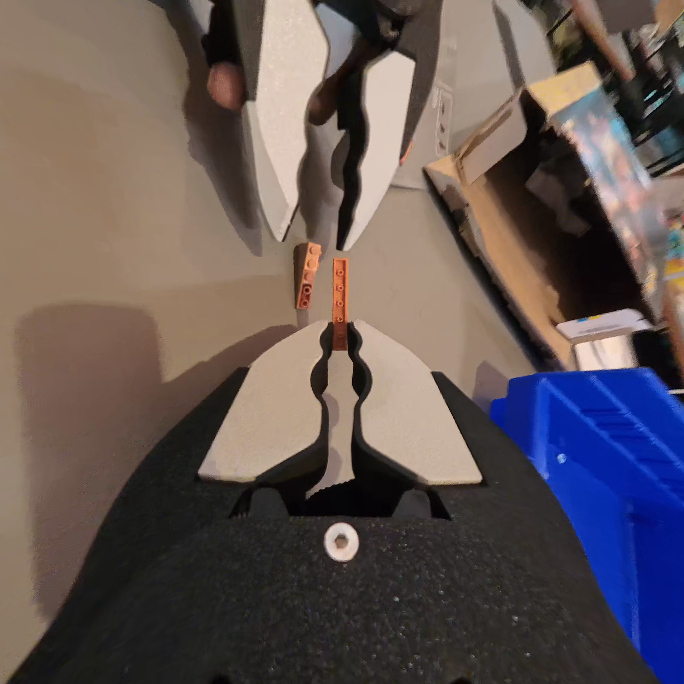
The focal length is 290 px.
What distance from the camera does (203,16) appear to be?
0.626 feet

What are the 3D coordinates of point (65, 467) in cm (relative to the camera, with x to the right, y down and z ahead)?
(-10.9, 5.0, 11.3)

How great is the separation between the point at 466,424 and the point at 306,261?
131 millimetres

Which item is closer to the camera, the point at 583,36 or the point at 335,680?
the point at 335,680

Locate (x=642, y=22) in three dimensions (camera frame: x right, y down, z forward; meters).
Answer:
(1.675, -1.782, 1.601)

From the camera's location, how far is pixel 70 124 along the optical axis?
140mm

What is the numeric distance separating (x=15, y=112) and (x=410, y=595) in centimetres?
23.1

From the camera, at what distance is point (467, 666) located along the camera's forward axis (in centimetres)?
3.8

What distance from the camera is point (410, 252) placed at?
9.61 inches

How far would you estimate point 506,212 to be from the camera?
33.8cm

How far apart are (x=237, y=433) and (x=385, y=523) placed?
0.041 meters

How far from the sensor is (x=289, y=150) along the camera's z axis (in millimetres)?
127

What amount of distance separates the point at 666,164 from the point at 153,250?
5.067 metres

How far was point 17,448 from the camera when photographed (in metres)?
0.108

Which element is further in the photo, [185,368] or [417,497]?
[185,368]

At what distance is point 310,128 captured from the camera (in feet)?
0.714
